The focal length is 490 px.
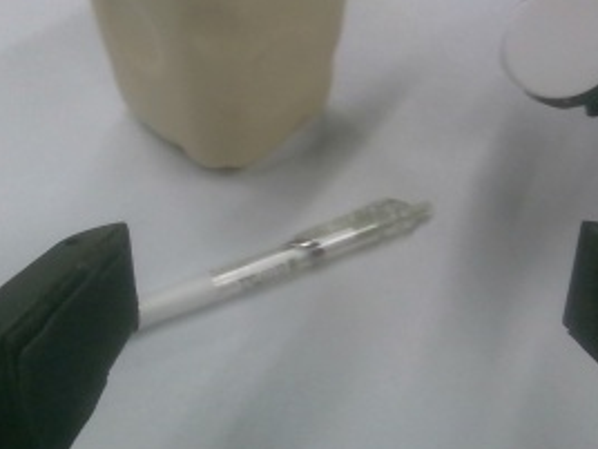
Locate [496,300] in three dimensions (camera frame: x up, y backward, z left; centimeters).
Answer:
(-3.0, -19.2, -7.8)

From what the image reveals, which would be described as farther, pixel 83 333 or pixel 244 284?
pixel 244 284

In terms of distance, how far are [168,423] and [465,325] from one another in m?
0.112

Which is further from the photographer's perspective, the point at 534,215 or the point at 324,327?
the point at 534,215

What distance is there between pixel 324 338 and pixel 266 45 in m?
0.106

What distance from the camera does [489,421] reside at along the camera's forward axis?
0.543ft

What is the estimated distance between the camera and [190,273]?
18.9 cm

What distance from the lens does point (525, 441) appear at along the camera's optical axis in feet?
0.533

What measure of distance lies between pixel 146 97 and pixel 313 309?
11.0 centimetres

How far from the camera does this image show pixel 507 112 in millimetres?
256

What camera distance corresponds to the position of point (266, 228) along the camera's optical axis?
0.203 metres

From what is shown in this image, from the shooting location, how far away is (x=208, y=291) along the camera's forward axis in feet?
0.584

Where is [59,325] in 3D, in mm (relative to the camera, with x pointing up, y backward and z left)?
(-14, -67, 33)

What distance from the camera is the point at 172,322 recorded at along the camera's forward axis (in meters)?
0.177

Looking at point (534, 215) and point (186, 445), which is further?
point (534, 215)

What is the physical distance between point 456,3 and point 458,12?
10mm

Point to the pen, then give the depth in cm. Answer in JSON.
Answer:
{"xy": [297, 255], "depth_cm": 18.7}

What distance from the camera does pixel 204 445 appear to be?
15.5 cm
